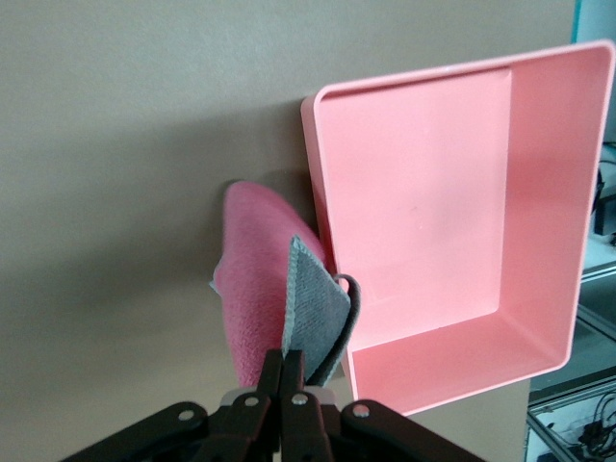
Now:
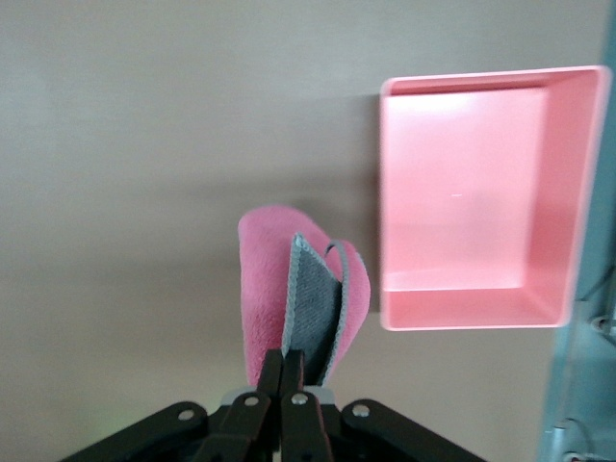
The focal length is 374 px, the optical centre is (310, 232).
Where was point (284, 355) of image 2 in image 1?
on the gripper
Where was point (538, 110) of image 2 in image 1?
[501, 99]
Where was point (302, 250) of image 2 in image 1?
moved
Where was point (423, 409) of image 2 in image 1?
hidden
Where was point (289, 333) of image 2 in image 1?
moved
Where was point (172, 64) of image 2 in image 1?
out of view
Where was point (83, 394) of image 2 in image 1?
out of view
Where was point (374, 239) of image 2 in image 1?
hidden
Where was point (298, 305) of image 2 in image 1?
moved
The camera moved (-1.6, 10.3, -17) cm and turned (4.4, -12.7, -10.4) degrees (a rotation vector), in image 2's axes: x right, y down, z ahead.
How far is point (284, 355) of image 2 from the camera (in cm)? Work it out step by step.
Same point in image 1: it moves with the camera, so can't triangulate
Depth ≈ 15.2 cm
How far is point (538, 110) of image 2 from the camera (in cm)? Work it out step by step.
Same point in image 1: (501, 99)
Lens distortion: small
Without the rotation = (501, 99) rotated by (-4.4, 12.7, 10.4) degrees = (637, 161)
Disparity in x = 637 − 538 = 99 px
Pixels from centre = 637 − 310 = 327 px
Depth = (focal length × move right − pixels from centre × move ahead) / disparity = (374 × (-1.6) − 327 × (-17)) / 99 = (-598.4 − (-5559)) / 99 = 4960.6 / 99 = 50.1 cm
